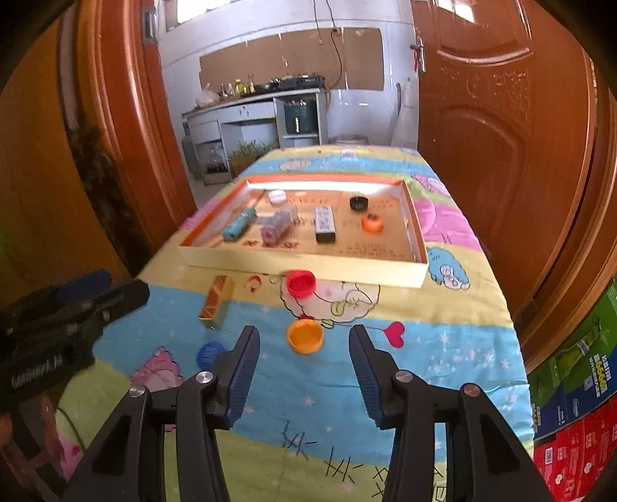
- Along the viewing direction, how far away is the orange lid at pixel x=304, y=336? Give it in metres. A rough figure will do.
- 0.20 m
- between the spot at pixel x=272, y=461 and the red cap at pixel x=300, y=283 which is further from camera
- the red cap at pixel x=300, y=283
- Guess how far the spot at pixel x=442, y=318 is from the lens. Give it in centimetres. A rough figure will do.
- 20 cm
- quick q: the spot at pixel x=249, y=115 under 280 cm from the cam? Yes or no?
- yes
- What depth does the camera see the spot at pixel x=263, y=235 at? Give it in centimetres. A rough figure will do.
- 30 cm
